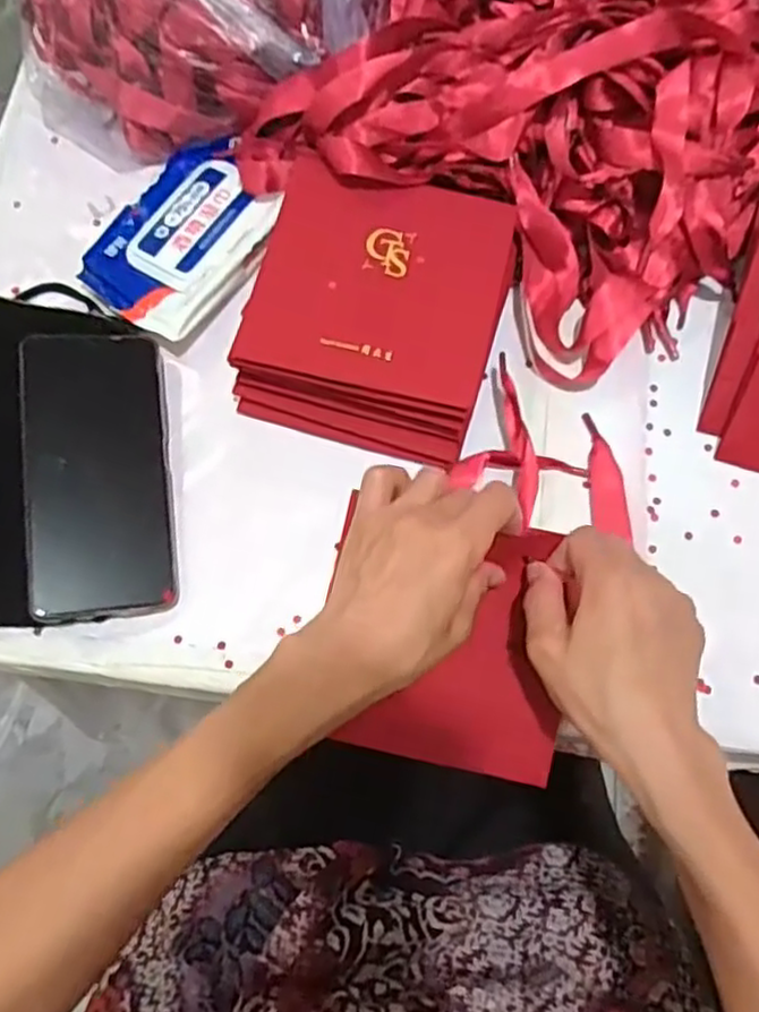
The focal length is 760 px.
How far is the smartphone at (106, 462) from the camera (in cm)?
44.7
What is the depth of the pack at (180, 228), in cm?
49.7
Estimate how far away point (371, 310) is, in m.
0.440
